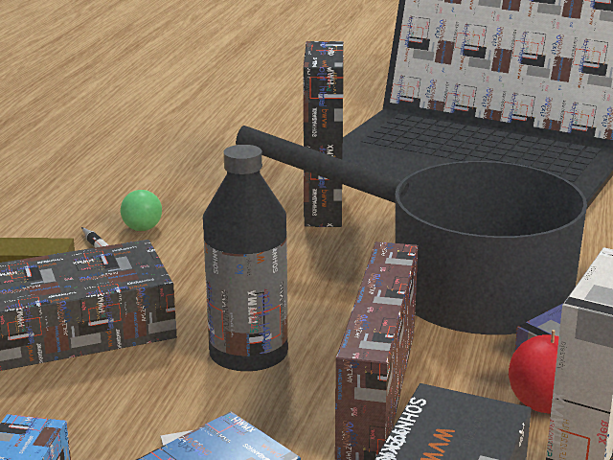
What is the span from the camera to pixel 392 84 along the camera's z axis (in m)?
1.471

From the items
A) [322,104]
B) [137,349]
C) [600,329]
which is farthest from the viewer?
[322,104]

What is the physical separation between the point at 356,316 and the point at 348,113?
27.33 inches

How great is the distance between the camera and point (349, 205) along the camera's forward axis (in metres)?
1.232

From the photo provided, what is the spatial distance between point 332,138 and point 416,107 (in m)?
0.346

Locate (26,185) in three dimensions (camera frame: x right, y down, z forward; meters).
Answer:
(-0.318, -0.050, 1.285)

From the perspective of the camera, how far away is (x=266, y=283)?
90.4 centimetres

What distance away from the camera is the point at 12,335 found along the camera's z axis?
926 millimetres

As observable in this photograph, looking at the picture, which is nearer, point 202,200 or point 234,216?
point 234,216

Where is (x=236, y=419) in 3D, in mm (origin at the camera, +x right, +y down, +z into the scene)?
(-41, 111, 665)

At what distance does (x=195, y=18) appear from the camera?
193.1 cm

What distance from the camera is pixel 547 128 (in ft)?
4.538

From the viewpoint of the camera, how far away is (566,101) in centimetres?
137.0

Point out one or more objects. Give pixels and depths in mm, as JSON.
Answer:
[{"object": "pot", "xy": [476, 203], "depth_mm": 1109}, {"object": "laptop", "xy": [496, 90], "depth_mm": 1408}]

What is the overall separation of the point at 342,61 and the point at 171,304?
31.8cm

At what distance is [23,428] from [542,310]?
0.451 meters

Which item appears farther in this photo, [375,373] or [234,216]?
[234,216]

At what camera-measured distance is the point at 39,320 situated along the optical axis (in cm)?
92.8
